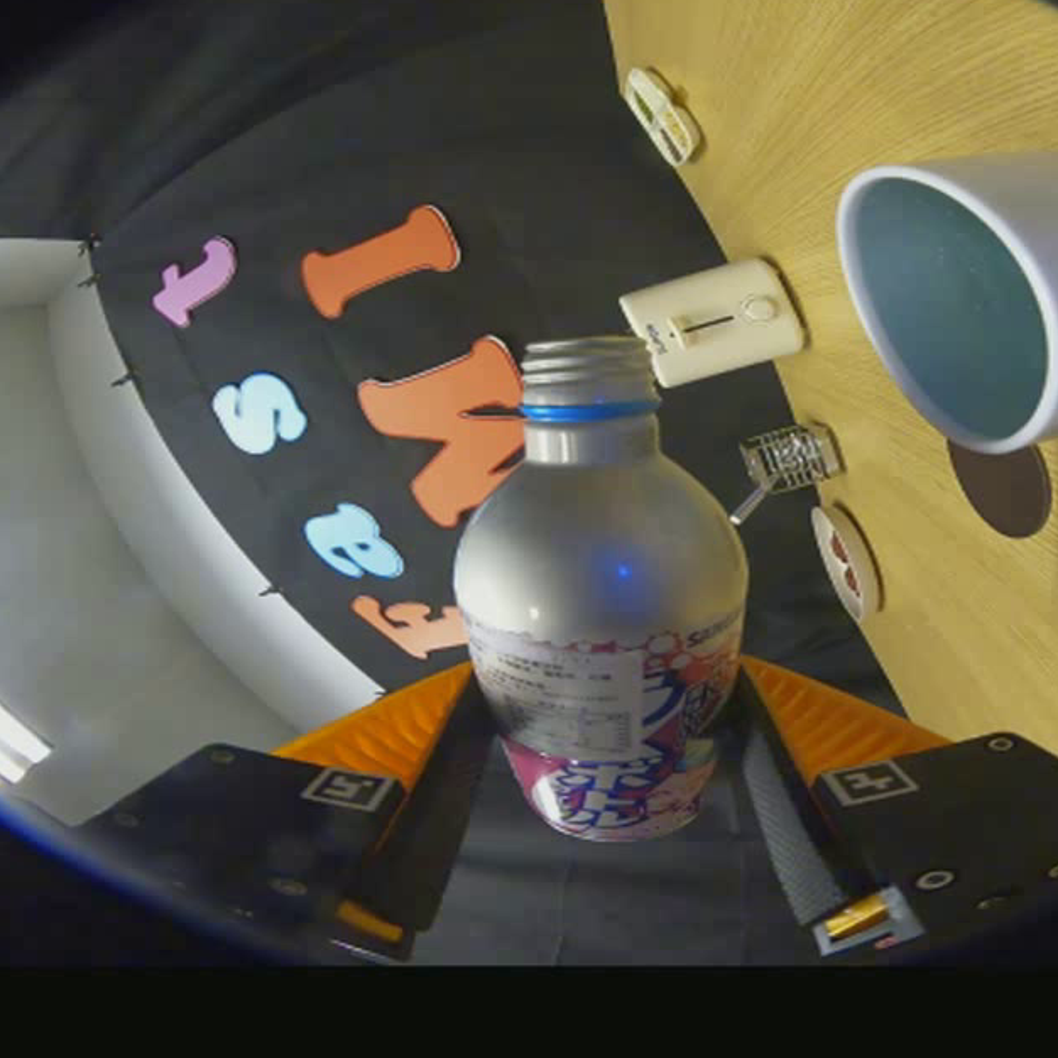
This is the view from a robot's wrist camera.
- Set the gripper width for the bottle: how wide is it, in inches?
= 2.3
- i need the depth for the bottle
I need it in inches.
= 3.7
